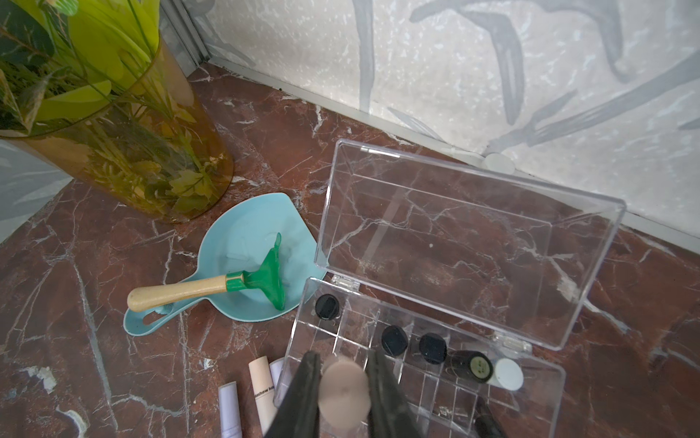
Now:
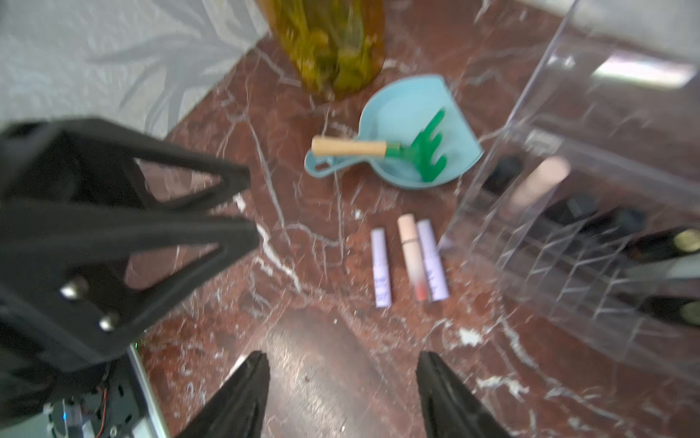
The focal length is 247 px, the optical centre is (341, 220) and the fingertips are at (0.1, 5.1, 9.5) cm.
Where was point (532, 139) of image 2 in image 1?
[338, 282]
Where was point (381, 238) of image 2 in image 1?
[231, 396]
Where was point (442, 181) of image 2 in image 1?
[293, 306]
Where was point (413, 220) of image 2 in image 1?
[266, 364]
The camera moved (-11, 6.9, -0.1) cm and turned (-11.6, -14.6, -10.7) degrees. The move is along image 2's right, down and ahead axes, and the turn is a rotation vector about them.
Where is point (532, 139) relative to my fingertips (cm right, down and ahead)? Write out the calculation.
Same point in image 1: (338, 282)
Lens distortion: small
Without the rotation = (338, 282) rotated by (11.6, 14.6, 10.7) degrees = (394, 236)
Disparity in x = 394 − 532 = -138 px
Pixels from centre = 394 − 341 = 53 px
Depth = (focal length × move right − pixels from centre × move ahead) / disparity = (247 × (-11) − 53 × (-0.1)) / (-138) = (-2717 − (-5.3)) / (-138) = -2711.7 / (-138) = 19.6 cm
Right of the camera ≈ 15.2 cm
Down from the camera ≈ -6.0 cm
Offset = (right, down, depth) − fingertips = (15.2, -6.0, 19.6) − (0.1, 5.1, 9.5) = (15.1, -11.1, 10.1) cm
Between the fingers? no
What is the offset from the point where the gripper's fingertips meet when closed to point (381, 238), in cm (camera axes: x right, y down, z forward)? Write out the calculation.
Same point in image 1: (231, 396)
Lens distortion: small
Without the rotation = (231, 396) rotated by (11.6, 14.6, 10.7) degrees = (286, 306)
Disparity in x = 286 − 381 = -95 px
Pixels from centre = 286 − 341 = -55 px
Depth = (focal length × move right − pixels from centre × move ahead) / disparity = (247 × (-11) − (-55) × (-0.1)) / (-95) = (-2717 − 5.5) / (-95) = -2722.5 / (-95) = 28.7 cm
Right of the camera = (x − centre x) × depth / focal length = (381 − 341) × 28.7 / 247 = 4.6 cm
Down from the camera = (y − centre y) × depth / focal length = (238 − 220) × 28.7 / 247 = 2.1 cm
Offset = (right, down, depth) − fingertips = (4.6, 2.1, 28.7) − (0.1, 5.1, 9.5) = (4.5, -3.0, 19.2) cm
Between the fingers? no
